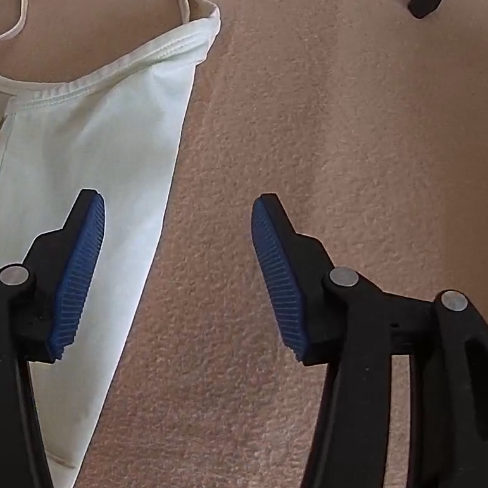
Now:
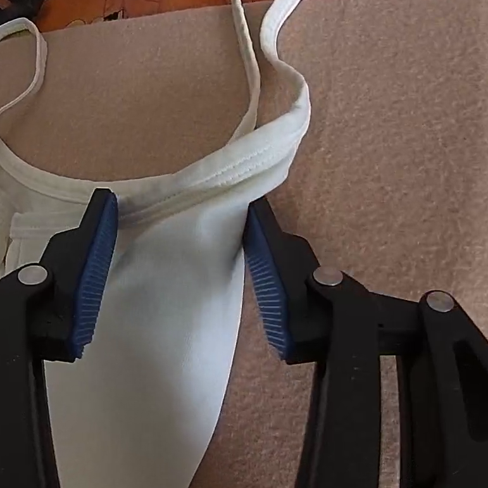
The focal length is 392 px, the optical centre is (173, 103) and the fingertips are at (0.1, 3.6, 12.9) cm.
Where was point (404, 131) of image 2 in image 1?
[283, 42]
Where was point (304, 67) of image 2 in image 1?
[219, 7]
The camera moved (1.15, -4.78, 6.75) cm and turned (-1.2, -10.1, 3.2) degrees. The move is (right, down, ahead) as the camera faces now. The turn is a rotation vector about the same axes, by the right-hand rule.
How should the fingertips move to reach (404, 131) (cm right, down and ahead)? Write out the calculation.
Same point in image 1: (283, 42)
Lens distortion: too large to triangulate
Depth ~ 10.9 cm
Right of the camera ~ 7.4 cm
Down from the camera ~ 0.9 cm
From the fingertips = (right, down, depth) - fingertips = (7.4, 0.9, 10.9) - (0.1, 3.6, 12.9) = (7.3, -2.7, -2.0) cm
Between the fingers? no
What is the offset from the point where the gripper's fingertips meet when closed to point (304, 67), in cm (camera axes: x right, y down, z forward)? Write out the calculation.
Same point in image 1: (219, 7)
Lens distortion: small
Corrected for the turn = (219, 7) rotated by (1.2, 10.1, -3.2) degrees = (286, -10)
Disparity in y = -10 - 67 = -77 px
Pixels from centre = -10 - 103 = -113 px
Depth = (focal length * move down - pixels from centre * move ahead) / disparity = (392 * (-4.78) - (-113) * 6.75) / (-77) = (-1873.76 - (-762.75)) / (-77) = -1111.01 / (-77) = 14.4 cm
Right of the camera ~ 5.0 cm
Down from the camera ~ -1.4 cm
From the fingertips = (right, down, depth) - fingertips = (5.0, -1.4, 14.4) - (0.1, 3.6, 12.9) = (4.9, -5.0, 1.5) cm
Between the fingers? no
